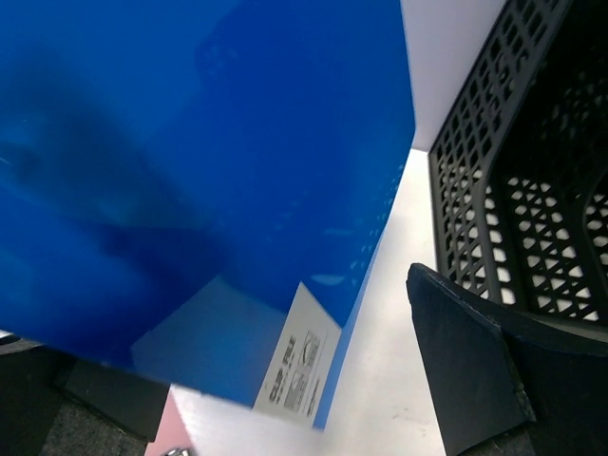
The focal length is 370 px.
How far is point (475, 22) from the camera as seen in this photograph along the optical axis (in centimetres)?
35.1

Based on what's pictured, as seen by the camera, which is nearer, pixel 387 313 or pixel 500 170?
pixel 387 313

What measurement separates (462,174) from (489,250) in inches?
3.90

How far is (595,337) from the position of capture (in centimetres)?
23.2

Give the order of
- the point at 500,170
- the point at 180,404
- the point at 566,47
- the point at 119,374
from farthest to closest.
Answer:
the point at 500,170 → the point at 566,47 → the point at 180,404 → the point at 119,374

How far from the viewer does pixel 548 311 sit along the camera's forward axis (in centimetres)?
31.4

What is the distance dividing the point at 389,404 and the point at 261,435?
96 millimetres

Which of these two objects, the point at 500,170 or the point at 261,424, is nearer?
the point at 261,424

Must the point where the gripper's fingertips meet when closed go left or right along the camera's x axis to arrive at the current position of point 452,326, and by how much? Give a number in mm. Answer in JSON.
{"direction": "right", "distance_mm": 44}

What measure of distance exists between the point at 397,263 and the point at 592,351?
297 millimetres

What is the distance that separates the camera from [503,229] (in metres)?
0.40

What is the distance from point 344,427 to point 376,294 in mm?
112

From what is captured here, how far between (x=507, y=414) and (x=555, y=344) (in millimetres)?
17

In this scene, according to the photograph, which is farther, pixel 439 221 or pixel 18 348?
pixel 439 221

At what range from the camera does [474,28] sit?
35.6cm

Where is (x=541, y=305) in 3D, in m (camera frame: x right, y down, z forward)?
(0.201, 0.070, 0.324)

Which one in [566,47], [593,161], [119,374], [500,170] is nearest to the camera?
[119,374]

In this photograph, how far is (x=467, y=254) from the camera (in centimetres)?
29.8

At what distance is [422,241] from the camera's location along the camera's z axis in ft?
1.24

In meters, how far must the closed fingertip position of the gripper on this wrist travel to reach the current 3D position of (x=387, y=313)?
0.20

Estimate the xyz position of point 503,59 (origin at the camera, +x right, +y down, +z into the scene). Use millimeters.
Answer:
(160, -139, 309)

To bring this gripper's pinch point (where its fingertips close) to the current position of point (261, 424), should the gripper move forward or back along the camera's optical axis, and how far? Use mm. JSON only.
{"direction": "forward", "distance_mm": 109}

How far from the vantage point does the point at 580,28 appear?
0.33 m

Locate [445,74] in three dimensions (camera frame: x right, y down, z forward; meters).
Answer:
(0.142, -0.161, 0.394)

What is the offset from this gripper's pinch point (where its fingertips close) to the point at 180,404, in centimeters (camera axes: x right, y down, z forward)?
(-8.6, 10.5, 10.8)

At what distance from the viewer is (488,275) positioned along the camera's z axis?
25.8 cm

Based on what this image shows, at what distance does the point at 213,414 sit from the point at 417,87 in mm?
372
